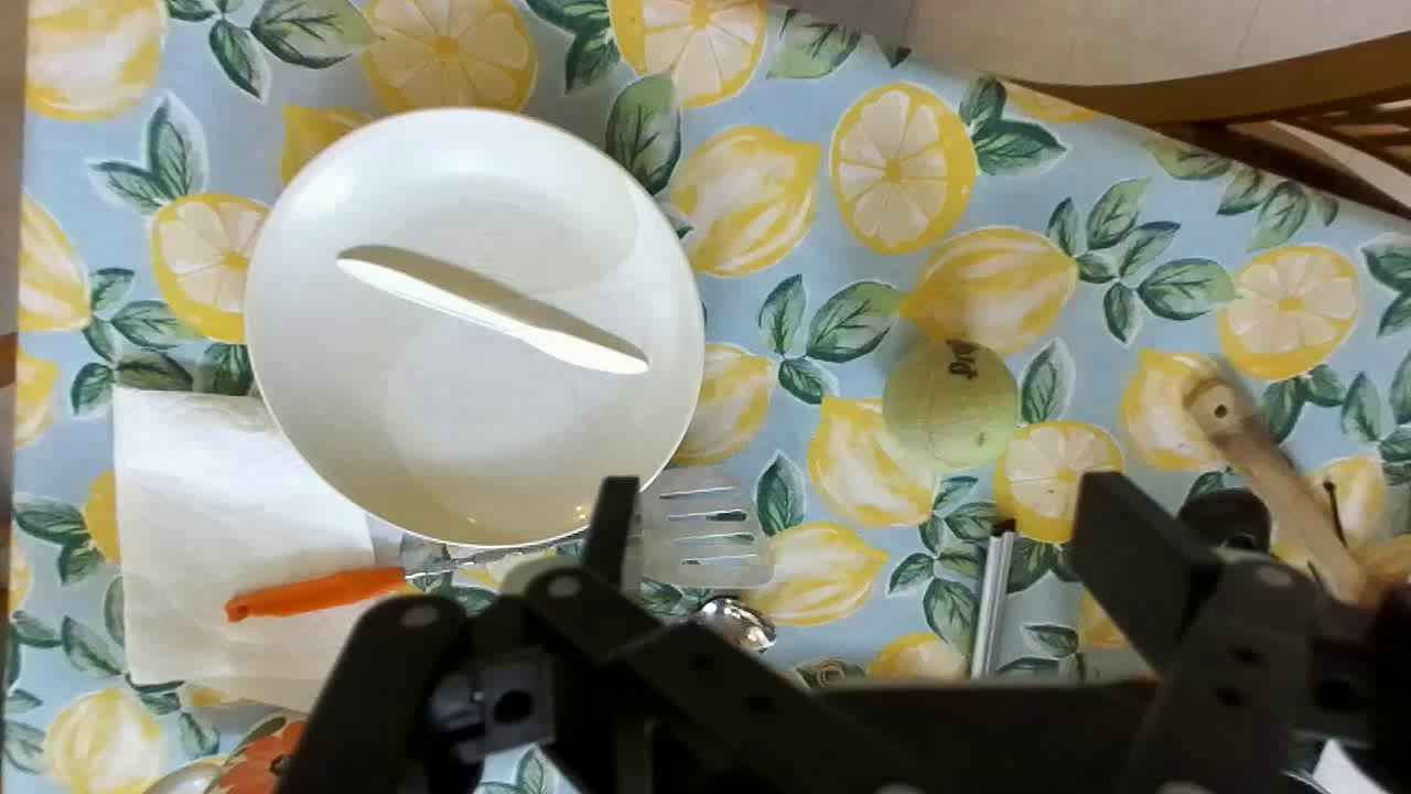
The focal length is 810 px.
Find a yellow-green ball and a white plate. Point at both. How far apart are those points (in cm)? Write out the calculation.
Yellow-green ball: pixel (949, 405), depth ≈ 41.2 cm
White plate: pixel (464, 461), depth ≈ 44.5 cm
Gap across the image ≈ 25.9 cm
Depth gap = 44.5 - 41.2 = 3.3 cm
Distance = sqrt(gap across the image^2 + depth gap^2) = sqrt(25.9^2 + 3.3^2) = 26.1 cm
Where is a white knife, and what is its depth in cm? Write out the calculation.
Pixel: (496, 314)
Edges: (348, 250), (648, 366)
Apparent size = sqrt((648 - 348)^2 + (366 - 250)^2) = 322 px
True size ≈ 15.6 cm
Depth = focal length * true size / apparent size = 810 * 15.6 / 322 = 39.2 cm
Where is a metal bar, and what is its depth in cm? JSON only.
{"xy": [991, 602], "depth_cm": 48.0}
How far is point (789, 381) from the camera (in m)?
0.439
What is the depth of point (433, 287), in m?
0.401
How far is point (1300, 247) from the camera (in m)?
0.421
